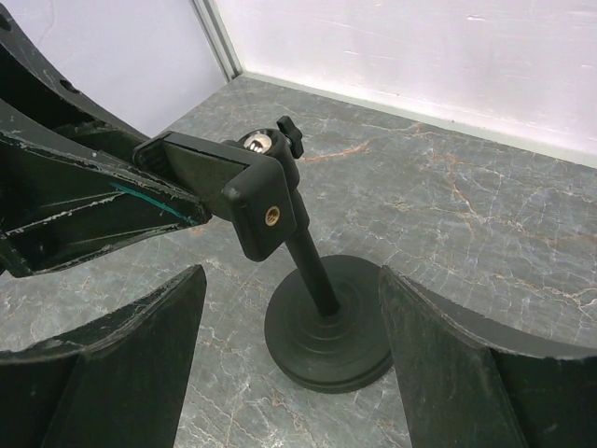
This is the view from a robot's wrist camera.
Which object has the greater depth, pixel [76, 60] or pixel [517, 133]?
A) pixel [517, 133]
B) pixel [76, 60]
B
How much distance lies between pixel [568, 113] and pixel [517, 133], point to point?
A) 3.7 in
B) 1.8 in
B
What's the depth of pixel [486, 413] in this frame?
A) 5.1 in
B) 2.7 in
B
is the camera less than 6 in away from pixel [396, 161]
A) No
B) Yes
A
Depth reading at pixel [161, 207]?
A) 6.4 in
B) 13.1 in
A
